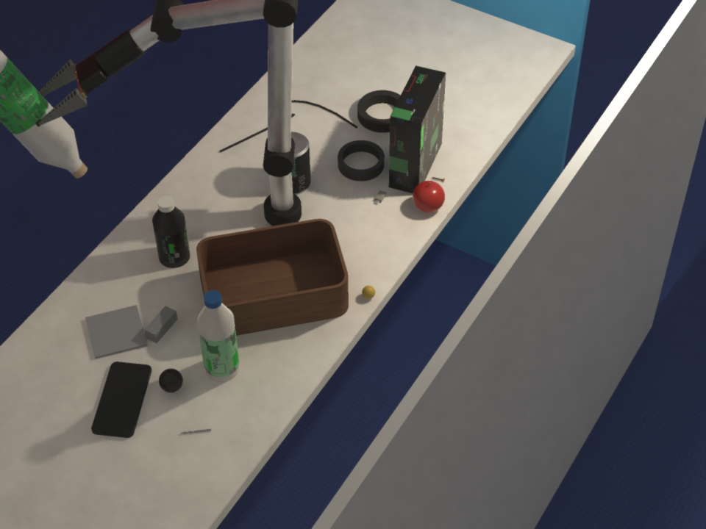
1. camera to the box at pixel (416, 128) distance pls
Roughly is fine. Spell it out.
eight feet
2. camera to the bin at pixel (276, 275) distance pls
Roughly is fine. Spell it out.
eight feet
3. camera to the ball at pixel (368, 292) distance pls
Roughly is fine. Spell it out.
eight feet
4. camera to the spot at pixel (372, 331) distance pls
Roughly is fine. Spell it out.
twelve feet
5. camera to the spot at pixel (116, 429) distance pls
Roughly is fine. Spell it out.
eight feet
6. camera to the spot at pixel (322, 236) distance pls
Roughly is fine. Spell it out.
eight feet
